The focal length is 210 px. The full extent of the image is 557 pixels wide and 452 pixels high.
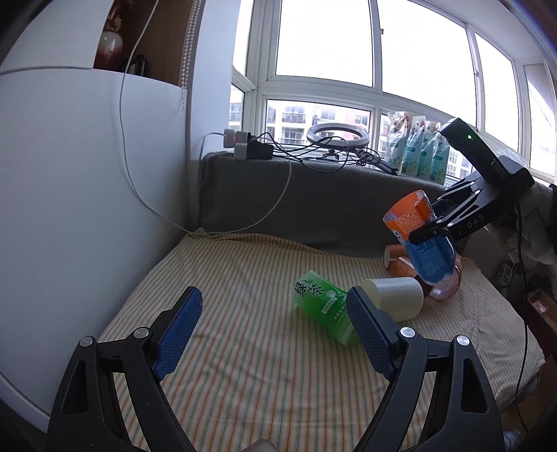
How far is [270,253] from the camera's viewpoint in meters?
0.464

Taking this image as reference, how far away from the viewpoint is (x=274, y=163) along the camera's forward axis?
1.585 feet

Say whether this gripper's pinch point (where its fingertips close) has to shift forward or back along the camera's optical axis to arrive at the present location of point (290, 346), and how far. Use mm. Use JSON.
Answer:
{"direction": "forward", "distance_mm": 120}

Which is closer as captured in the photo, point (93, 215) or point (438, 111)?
point (93, 215)

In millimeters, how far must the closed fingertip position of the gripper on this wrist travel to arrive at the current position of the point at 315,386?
163

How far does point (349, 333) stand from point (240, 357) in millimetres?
137

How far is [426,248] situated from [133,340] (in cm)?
29.1

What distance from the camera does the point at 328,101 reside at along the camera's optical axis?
104.1cm

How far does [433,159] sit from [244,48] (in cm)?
111.9

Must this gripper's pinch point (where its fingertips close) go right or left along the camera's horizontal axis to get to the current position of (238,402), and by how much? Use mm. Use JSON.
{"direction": "left", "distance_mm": 38}

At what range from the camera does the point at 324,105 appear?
108.8 cm

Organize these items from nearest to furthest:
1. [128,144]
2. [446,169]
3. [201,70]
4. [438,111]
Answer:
[128,144]
[201,70]
[446,169]
[438,111]

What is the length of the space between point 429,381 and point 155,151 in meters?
0.626

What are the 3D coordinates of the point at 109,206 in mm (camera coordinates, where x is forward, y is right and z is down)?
(281, -278, -42)

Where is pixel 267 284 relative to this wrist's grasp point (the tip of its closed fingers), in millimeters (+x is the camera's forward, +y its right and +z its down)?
(242, -13, 59)

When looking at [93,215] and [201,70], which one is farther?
[201,70]

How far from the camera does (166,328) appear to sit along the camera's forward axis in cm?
7.5

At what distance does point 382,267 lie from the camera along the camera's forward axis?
43.4 centimetres

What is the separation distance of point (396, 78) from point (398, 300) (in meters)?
1.364

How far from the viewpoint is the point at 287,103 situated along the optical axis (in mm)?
1108

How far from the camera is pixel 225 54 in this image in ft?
1.797

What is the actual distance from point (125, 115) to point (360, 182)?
20.31 inches

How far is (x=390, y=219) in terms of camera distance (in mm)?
237

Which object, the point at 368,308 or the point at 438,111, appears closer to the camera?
the point at 368,308

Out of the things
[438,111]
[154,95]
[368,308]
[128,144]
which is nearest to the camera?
[368,308]

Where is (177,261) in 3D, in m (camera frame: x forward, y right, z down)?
(0.406, -0.200, 0.063)

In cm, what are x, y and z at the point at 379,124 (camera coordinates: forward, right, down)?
(105.6, 63.1, -64.1)
